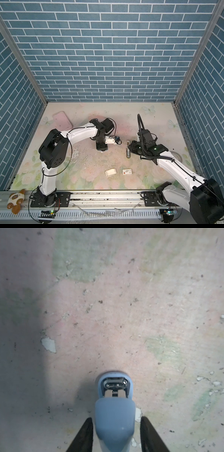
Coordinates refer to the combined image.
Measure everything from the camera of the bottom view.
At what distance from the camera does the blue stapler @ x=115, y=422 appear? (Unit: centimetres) I'd say 7.9 cm.
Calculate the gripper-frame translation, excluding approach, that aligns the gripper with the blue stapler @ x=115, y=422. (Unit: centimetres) Shift it 0.0 cm right and 1.5 cm up.
